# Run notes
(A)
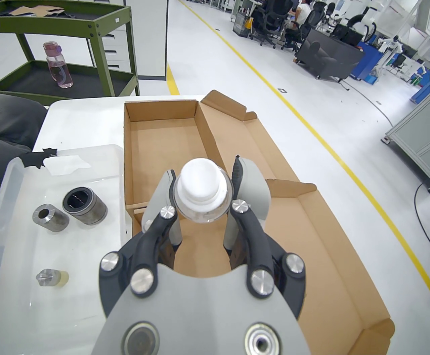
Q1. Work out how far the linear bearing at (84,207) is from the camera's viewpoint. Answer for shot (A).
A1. roughly 268mm

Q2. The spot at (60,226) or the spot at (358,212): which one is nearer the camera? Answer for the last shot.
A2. the spot at (60,226)

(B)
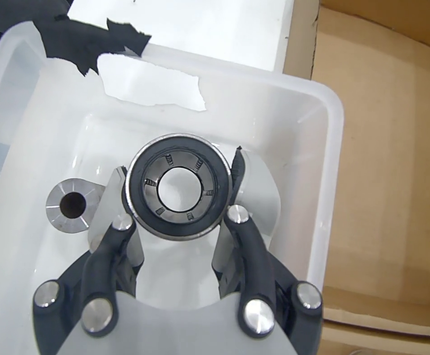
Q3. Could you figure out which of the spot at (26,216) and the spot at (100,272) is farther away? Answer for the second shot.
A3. the spot at (26,216)

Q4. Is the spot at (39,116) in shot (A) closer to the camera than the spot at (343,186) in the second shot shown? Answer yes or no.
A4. no

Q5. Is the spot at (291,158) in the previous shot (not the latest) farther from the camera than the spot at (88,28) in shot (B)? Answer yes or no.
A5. yes

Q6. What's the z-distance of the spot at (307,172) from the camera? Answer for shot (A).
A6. roughly 1376mm

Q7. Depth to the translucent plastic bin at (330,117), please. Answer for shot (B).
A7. roughly 123mm

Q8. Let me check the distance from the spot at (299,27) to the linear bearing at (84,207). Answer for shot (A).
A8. roughly 4826mm

